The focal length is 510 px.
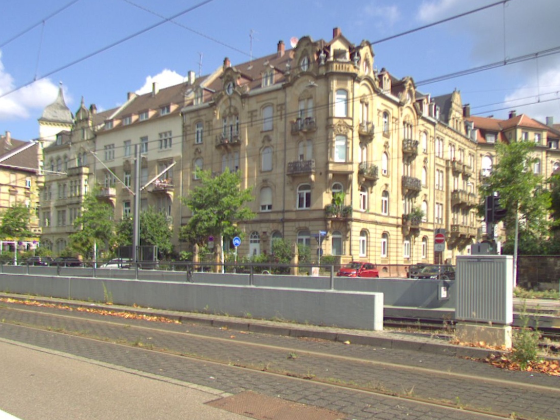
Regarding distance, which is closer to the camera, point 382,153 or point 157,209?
point 382,153

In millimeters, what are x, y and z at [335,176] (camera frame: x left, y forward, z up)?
(-4483, 42058, 2590)

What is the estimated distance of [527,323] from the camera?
661 centimetres

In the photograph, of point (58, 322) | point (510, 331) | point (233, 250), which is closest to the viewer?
point (510, 331)

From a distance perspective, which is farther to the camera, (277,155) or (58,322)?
(277,155)

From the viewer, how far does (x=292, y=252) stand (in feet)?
118

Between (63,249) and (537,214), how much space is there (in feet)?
162

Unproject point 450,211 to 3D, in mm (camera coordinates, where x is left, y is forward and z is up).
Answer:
(-19384, 58801, -194)

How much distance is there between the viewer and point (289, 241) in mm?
43582

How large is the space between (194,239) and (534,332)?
4175cm

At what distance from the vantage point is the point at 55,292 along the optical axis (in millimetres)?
15273

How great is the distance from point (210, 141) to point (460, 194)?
95.1 ft

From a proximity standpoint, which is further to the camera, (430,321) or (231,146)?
(231,146)

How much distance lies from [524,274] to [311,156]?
20.8m

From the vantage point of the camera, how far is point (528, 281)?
87.0ft

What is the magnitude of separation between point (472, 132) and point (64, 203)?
5431cm

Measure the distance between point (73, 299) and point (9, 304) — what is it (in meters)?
2.00

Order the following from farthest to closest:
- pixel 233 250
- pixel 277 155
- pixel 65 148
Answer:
pixel 65 148 > pixel 277 155 > pixel 233 250

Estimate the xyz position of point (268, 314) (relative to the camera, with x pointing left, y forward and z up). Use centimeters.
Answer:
(23, 1012, -203)

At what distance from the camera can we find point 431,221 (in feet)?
182

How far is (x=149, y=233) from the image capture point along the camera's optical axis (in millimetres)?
45744

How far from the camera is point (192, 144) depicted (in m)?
52.5

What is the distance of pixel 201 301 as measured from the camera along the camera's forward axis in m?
11.3
